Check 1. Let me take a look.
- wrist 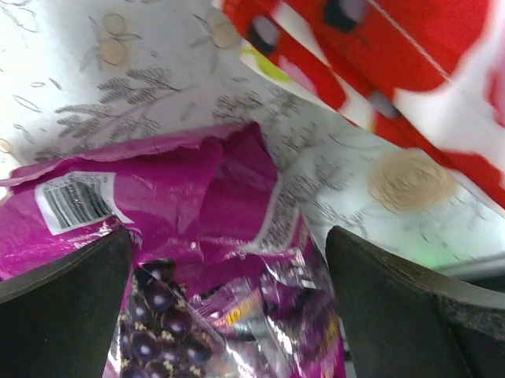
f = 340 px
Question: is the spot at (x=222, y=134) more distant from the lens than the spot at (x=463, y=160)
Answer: Yep

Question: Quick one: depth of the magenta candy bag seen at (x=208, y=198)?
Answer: Around 13.0 centimeters

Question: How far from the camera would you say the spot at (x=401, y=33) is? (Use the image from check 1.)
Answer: Around 8.2 centimeters

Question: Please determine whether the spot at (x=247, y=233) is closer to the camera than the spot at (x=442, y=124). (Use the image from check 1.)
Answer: Nope

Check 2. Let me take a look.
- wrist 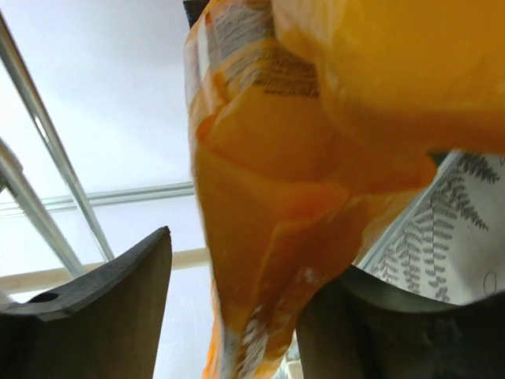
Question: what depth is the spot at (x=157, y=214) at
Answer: Around 91.5 centimeters

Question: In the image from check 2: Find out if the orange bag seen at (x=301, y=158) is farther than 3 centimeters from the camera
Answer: Yep

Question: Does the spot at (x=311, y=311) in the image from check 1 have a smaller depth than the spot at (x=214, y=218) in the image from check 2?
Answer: Nope

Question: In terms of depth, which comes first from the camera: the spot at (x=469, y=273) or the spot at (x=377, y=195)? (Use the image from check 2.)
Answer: The spot at (x=377, y=195)

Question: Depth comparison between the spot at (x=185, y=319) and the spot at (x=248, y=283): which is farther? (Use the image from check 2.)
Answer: The spot at (x=185, y=319)

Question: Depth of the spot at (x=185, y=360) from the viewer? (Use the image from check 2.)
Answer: Around 76.8 centimeters

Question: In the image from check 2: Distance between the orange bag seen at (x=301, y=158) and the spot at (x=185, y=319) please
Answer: Around 82.3 centimeters

